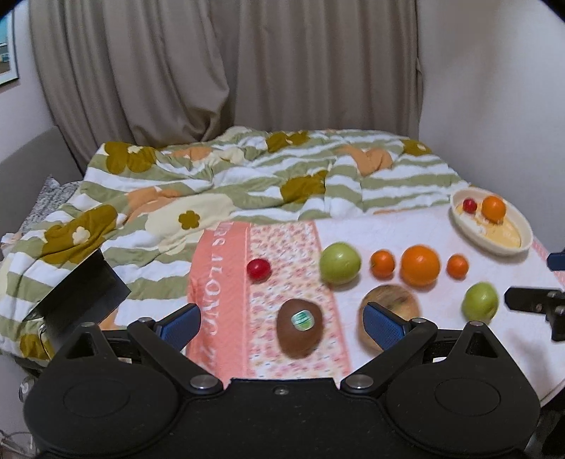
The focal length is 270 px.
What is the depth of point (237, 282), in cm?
36.1
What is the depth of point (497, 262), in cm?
34.9
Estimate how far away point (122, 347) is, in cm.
8.5
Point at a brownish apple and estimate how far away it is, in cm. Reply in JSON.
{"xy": [299, 341], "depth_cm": 26.4}
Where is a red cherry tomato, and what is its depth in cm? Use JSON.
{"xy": [259, 269], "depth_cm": 35.5}
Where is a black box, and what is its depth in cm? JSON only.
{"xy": [81, 297], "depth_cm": 58.8}
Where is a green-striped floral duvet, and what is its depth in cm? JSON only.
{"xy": [247, 184], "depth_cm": 90.9}
